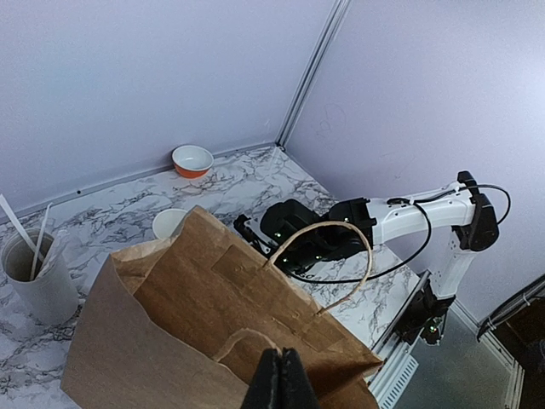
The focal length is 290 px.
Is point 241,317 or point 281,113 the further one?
point 281,113

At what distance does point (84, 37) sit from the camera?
1.321ft

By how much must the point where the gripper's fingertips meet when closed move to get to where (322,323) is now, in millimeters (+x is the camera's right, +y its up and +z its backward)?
(45, -63, -186)

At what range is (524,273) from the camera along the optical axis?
2.019 ft

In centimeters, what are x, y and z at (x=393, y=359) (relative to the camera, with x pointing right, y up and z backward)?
(27.5, -35.3, -58.3)

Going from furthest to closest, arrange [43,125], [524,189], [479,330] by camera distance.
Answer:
[479,330], [524,189], [43,125]

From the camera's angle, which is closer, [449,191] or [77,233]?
[449,191]

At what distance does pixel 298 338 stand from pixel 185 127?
26.04 inches

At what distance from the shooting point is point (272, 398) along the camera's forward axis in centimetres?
6.4

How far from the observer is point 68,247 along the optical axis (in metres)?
0.504

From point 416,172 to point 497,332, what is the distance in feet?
2.151

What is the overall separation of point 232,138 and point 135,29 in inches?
19.85

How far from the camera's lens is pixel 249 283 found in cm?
28.3

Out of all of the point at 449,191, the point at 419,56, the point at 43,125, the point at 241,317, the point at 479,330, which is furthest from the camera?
the point at 479,330

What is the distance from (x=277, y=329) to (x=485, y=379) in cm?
78.8

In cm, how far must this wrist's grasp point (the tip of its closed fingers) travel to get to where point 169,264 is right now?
22.2

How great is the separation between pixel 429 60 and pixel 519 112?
0.288 meters

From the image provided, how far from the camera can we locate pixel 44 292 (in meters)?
0.327

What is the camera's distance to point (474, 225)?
391 millimetres

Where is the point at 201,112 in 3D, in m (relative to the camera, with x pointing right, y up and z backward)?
(-0.215, 0.273, -0.762)

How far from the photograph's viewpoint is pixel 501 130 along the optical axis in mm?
582

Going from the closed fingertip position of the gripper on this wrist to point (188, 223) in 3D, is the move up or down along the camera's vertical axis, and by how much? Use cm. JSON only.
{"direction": "up", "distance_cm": 4.0}

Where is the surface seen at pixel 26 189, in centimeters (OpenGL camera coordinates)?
(-59.6, 4.9, -50.3)

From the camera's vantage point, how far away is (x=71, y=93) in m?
0.459

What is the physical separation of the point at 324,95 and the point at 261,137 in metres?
0.276

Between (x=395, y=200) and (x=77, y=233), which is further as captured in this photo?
(x=77, y=233)

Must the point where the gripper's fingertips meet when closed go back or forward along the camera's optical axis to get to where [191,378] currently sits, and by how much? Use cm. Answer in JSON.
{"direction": "forward", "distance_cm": 8.2}
